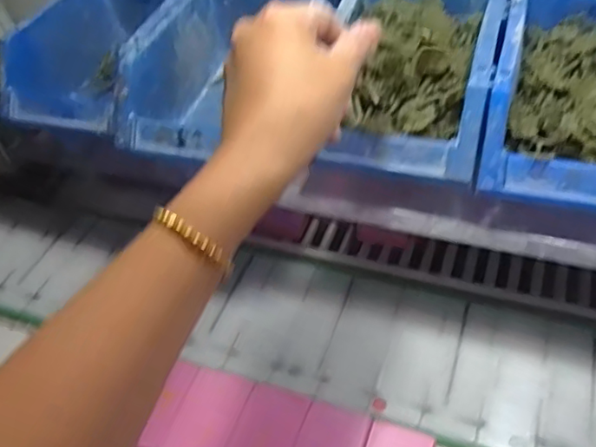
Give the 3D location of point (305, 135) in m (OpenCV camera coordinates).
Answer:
(0.004, -0.044, 0.290)

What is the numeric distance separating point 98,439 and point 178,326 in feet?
0.186

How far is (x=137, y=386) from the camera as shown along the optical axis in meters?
0.260

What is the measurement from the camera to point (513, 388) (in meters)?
0.403

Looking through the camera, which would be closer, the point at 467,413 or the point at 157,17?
the point at 467,413

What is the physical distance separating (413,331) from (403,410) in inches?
2.63

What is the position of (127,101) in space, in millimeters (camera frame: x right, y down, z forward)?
(-122, -88, 422)

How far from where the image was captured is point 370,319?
1.507 feet

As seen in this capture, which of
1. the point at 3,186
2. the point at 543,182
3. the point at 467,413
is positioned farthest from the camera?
the point at 3,186

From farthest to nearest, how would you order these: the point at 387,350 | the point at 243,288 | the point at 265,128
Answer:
the point at 243,288 → the point at 387,350 → the point at 265,128

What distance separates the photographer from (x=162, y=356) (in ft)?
0.882

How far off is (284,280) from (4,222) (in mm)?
296

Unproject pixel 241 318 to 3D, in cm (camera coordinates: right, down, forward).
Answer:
(-4.5, 7.7, 47.3)

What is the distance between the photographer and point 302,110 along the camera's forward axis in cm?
29.0

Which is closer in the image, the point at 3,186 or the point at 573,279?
the point at 573,279

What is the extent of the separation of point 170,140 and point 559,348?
0.323m

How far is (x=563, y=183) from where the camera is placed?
1.133ft

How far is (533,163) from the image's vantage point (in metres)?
0.351

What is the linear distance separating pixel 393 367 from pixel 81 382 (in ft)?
0.809

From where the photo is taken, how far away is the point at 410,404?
406mm

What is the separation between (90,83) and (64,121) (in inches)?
4.14

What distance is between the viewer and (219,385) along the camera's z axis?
422 millimetres

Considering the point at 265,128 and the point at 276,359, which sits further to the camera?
the point at 276,359
